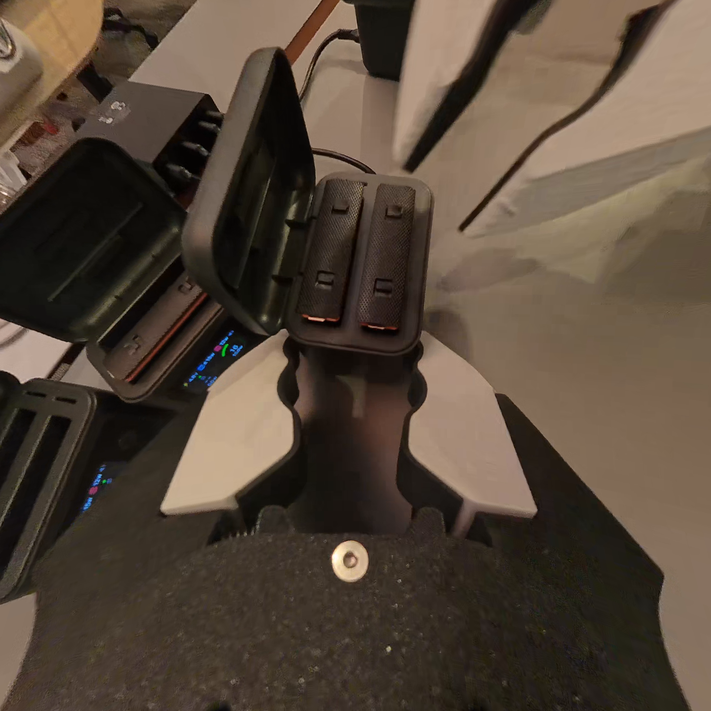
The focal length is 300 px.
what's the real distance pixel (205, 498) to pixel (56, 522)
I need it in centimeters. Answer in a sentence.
Between pixel (205, 498) and pixel (56, 522), the distance is 10 centimeters.
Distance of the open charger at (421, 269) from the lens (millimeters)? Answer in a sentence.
The depth of the open charger at (421, 269) is 106 millimeters.
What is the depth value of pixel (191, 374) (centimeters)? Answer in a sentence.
From the lens, pixel (191, 374) is about 13 centimeters away.
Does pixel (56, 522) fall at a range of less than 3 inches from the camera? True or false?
false
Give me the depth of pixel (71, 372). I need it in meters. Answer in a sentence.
In this image, the depth of pixel (71, 372) is roughly 0.19 meters.
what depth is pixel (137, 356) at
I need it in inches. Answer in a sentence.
Pixel (137, 356) appears at a camera distance of 4 inches.
